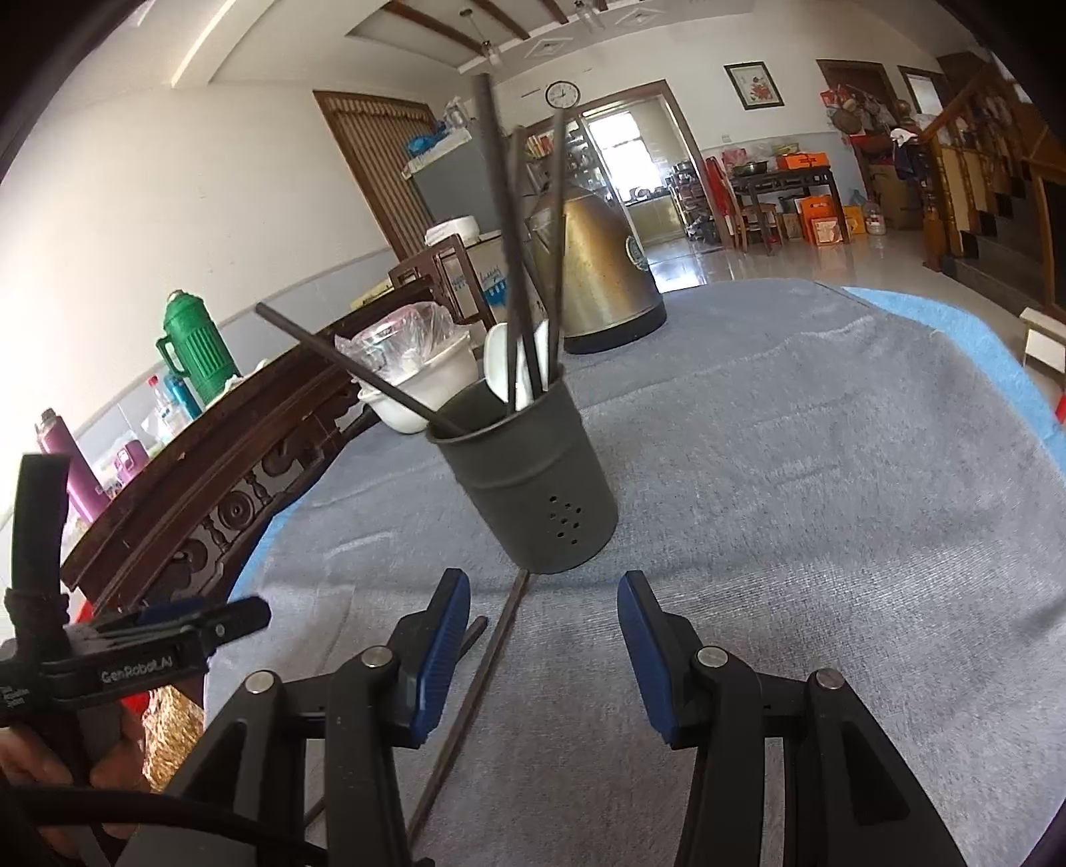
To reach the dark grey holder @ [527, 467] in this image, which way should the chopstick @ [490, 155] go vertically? down
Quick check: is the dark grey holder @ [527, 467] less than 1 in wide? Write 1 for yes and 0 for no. 0
